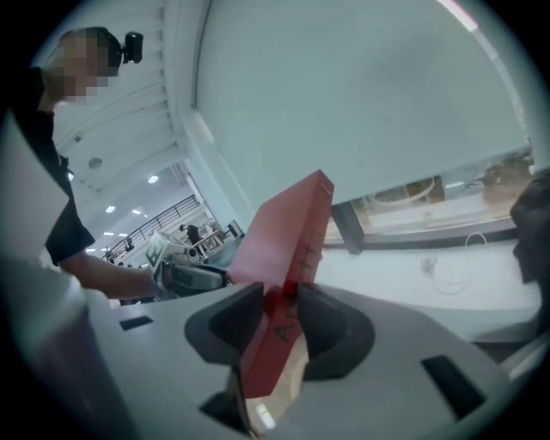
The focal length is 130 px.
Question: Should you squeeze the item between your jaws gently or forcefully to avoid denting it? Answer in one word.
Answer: Gently

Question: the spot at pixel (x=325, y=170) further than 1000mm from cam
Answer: no

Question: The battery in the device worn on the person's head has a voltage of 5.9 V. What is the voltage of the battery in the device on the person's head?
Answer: The battery's voltage is 5.9 V.

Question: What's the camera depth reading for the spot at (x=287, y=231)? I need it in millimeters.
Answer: 134mm

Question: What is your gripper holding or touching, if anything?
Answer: A red, flat, box-like object

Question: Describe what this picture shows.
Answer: A fisheye view from a gripper shows its dark jaws around a red box-like object, with a person in a dark top on the left and a large pale panel behind, in a bright indoor space.

